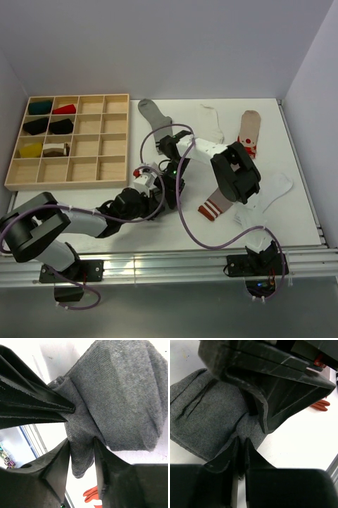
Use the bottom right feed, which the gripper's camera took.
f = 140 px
Prompt: How far does the dark sock at column 196, row 420 sit from the gripper fingertips? Report lengths in meters. Just the number.
Response: 0.053

